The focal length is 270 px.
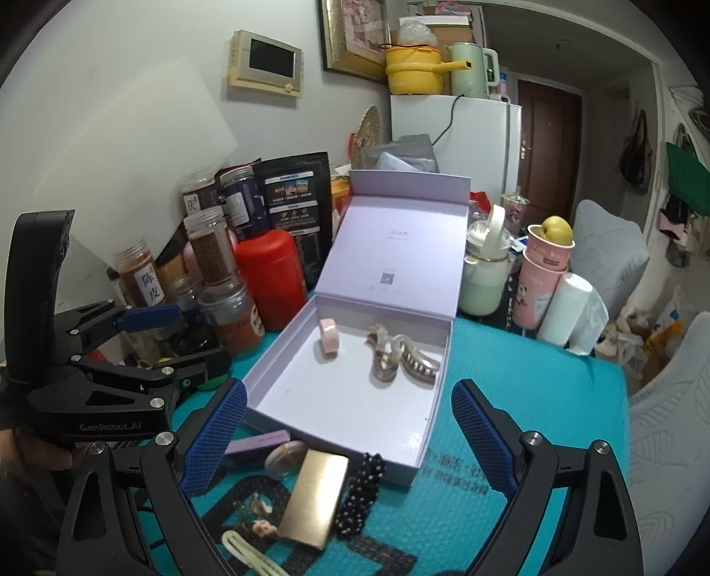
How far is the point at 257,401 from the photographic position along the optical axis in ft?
1.10

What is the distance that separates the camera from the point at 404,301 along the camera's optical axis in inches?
15.66

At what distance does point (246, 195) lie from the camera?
396mm

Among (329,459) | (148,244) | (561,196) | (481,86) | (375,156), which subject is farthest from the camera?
(561,196)

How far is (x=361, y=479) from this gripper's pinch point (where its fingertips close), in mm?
142

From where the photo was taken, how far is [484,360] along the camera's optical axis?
0.37 m

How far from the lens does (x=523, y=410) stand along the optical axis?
293 mm

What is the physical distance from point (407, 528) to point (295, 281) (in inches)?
14.98

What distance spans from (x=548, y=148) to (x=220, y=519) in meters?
4.12

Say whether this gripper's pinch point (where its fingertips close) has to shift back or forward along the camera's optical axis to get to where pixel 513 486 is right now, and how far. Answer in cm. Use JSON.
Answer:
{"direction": "back", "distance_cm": 7.5}

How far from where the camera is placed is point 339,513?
20.4 centimetres

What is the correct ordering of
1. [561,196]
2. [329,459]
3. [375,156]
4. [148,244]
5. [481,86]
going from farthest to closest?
[561,196] → [481,86] → [375,156] → [148,244] → [329,459]

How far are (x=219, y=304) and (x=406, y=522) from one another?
0.36 metres

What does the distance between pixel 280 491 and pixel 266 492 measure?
16mm

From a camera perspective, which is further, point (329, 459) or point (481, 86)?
point (481, 86)

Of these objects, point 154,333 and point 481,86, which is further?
point 481,86

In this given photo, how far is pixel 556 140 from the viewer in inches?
88.74

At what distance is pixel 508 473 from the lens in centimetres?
5.9

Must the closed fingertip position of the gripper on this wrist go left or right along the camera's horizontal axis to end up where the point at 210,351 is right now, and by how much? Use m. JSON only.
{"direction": "left", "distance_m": 0.088}

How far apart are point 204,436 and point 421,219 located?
17.91 inches

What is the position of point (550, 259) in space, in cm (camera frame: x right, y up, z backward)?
(30.9, 6.7, -33.4)

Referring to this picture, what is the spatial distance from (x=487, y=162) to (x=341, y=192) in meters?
0.62

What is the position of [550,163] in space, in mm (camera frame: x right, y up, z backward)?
(2605, 1811, -2481)

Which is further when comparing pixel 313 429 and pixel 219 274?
pixel 219 274

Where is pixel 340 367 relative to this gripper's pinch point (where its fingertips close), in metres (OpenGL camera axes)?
(-0.015, -0.058, -0.258)

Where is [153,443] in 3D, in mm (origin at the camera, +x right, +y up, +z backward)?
(-62, -45, -62)

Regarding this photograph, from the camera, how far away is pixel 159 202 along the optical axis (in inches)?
13.21
